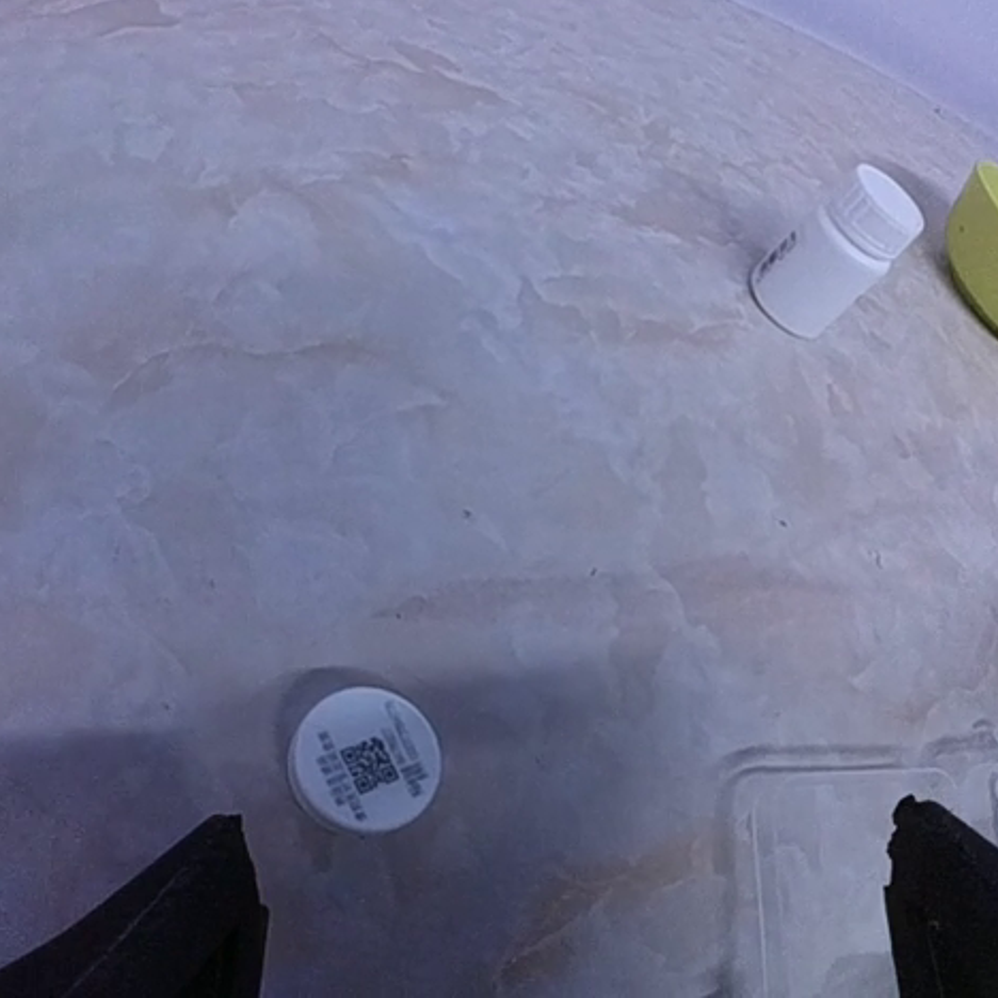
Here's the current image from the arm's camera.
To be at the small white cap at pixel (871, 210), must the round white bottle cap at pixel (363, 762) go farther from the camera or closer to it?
farther
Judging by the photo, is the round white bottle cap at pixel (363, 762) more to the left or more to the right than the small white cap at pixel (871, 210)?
left
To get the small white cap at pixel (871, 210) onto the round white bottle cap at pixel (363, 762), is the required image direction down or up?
down
